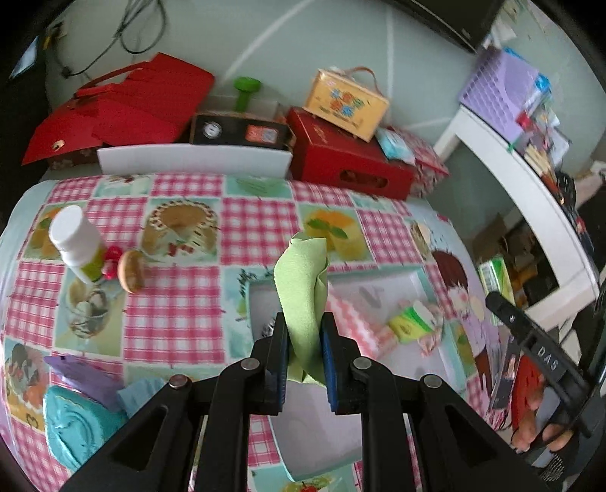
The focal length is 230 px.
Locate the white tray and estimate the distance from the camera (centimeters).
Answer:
(417,282), 37.1 centimeters

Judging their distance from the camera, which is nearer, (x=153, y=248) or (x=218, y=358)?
(x=218, y=358)

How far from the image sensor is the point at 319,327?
107 mm

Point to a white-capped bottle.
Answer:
(78,242)

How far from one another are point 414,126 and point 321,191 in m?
0.588

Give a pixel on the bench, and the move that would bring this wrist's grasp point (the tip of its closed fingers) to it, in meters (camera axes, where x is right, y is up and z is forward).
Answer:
(182,303), offset (-0.142, -0.016, 0.117)

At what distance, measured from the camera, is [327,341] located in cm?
9.3

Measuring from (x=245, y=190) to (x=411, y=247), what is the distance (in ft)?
1.096

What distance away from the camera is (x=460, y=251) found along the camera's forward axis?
48.7cm

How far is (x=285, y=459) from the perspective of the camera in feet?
0.598

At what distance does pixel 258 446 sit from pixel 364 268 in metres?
0.295

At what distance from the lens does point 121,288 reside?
0.746 feet

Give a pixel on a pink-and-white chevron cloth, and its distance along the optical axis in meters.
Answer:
(352,322), 0.243 meters

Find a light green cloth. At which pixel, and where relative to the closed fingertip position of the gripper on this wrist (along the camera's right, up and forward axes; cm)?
[305,299], offset (0.2, 1.7, -2.3)

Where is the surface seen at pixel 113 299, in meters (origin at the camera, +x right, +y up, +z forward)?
(-0.233, -0.049, 0.216)

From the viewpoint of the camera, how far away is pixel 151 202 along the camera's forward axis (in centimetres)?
30.0

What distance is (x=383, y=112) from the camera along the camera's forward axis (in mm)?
463

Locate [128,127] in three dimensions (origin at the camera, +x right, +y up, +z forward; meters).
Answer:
(-0.319, 0.245, 0.284)

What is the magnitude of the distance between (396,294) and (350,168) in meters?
0.321

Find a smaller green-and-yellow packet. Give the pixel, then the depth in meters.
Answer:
(411, 322), 0.270 meters

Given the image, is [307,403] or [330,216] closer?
[307,403]

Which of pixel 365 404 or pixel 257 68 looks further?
pixel 257 68

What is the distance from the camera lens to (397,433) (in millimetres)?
46
